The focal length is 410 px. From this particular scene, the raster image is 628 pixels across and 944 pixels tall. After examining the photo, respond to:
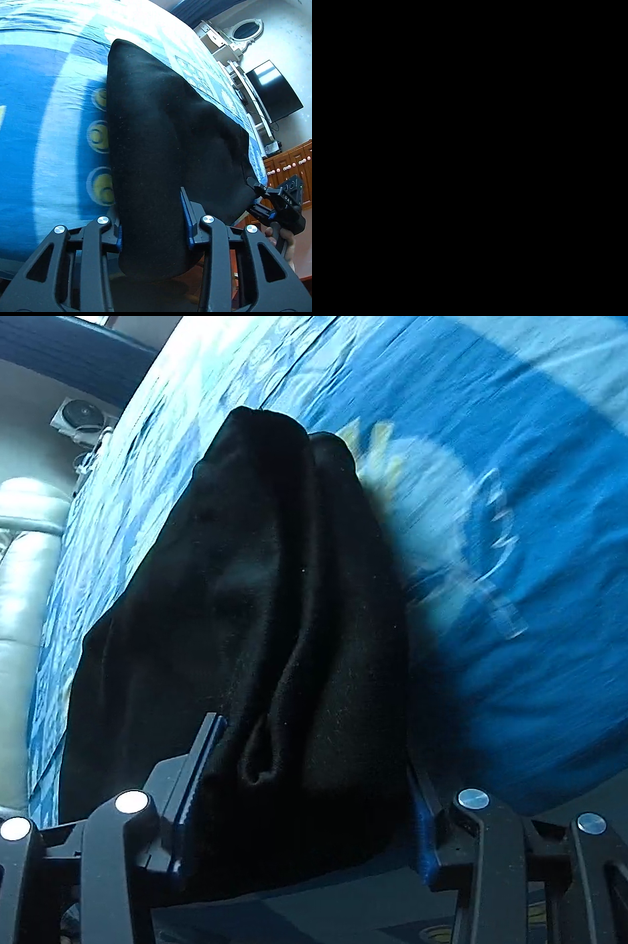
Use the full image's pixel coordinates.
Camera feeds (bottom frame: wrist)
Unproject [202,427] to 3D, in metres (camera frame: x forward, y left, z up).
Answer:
(0.399, 0.121, 0.221)

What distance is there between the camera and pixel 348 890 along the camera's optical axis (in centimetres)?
13.9

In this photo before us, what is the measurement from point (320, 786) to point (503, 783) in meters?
0.052

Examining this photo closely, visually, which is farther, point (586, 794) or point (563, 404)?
point (563, 404)

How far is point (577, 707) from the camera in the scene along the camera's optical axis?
0.296ft

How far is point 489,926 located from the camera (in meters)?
0.045

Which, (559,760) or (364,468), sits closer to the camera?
(559,760)

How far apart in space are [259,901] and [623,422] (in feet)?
0.798

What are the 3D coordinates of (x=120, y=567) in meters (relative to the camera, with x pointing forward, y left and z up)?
(0.501, 0.256, 0.082)

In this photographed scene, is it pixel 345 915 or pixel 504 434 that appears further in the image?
pixel 345 915

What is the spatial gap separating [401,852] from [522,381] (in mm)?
171

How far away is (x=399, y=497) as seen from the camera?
157 mm

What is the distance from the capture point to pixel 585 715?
0.289 ft

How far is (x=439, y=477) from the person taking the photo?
0.142 meters

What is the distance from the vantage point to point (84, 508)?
131.3cm

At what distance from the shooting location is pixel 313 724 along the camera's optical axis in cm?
10.9

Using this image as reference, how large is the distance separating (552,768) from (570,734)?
10 millimetres
